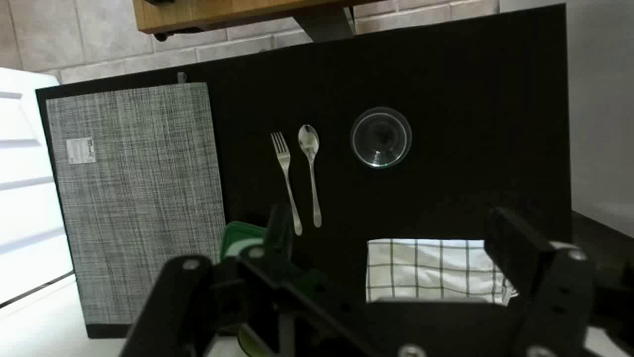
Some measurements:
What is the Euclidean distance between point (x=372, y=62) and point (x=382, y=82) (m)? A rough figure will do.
~0.03 m

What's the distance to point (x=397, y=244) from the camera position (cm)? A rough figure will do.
~59 cm

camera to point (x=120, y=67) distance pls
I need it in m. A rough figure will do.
~1.46 m

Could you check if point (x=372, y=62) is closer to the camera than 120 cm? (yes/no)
Yes

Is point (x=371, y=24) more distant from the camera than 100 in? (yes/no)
No

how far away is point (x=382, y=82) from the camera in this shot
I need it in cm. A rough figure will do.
~56 cm

